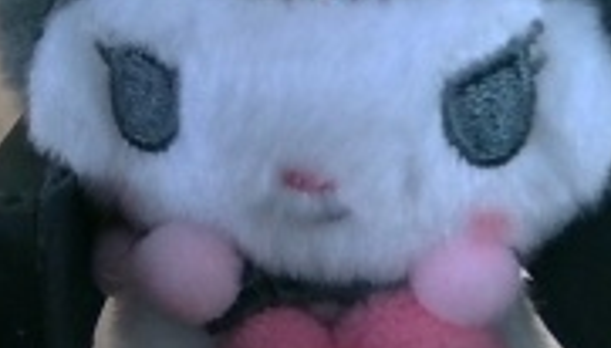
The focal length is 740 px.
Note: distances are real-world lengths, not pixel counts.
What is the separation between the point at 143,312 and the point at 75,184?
0.051 ft

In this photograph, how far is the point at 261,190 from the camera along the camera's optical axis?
0.236ft

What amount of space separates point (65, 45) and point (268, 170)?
2.3 centimetres

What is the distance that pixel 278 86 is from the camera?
0.067 m

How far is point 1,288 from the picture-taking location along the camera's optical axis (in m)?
0.072

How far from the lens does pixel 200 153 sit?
0.071 m

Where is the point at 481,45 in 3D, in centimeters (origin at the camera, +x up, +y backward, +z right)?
(1.2, -6.7, 1.6)

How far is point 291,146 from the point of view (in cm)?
6.9

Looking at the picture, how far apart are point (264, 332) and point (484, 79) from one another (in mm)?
33

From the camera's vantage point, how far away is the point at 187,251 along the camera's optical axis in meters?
0.075

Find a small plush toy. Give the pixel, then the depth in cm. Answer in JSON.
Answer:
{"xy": [325, 106], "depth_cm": 6.7}

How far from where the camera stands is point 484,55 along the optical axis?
6.7 cm

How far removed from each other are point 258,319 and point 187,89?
2.5cm

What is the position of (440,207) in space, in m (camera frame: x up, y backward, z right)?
(-0.003, -0.073, 0.013)

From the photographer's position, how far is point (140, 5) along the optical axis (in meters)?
0.066
